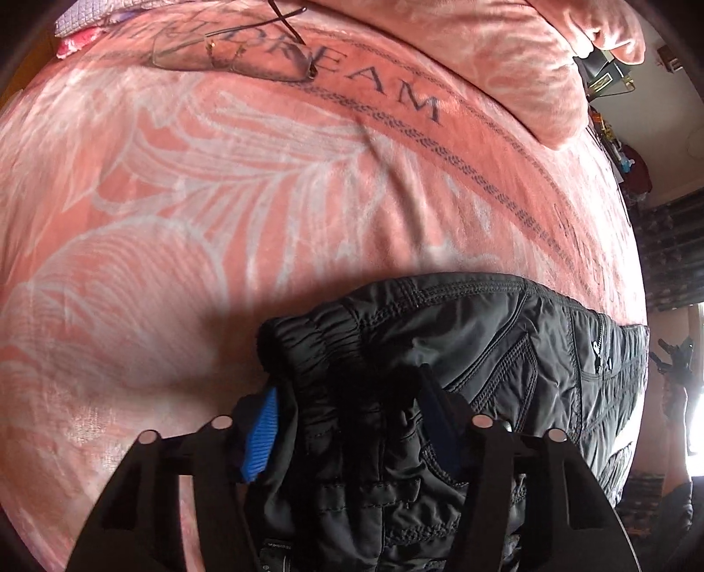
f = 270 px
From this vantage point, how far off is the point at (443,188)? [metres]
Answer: I'd estimate 0.162 metres.
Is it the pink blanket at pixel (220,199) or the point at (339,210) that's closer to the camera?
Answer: The pink blanket at pixel (220,199) is nearer.
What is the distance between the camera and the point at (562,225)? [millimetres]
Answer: The camera is 225 millimetres from the point at (562,225).
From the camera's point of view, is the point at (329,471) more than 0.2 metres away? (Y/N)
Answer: N
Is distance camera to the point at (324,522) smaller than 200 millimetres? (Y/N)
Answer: Y
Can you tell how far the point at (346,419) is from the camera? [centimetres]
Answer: Approximately 10.3 centimetres.
